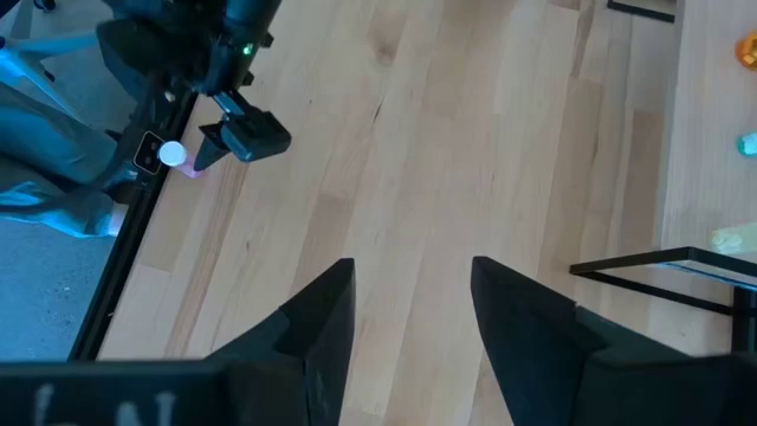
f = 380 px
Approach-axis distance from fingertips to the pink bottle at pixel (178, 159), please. The pink bottle at pixel (178, 159): 31.5 cm.
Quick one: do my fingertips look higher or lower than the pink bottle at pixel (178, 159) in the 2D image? The fingertips are lower in the 2D image.
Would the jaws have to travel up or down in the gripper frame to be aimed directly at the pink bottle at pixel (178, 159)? Move down.
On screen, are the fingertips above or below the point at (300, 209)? The fingertips appear below the point at (300, 209) in the picture.
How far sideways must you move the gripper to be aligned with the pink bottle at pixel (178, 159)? Estimate: 23.1 cm to the left.
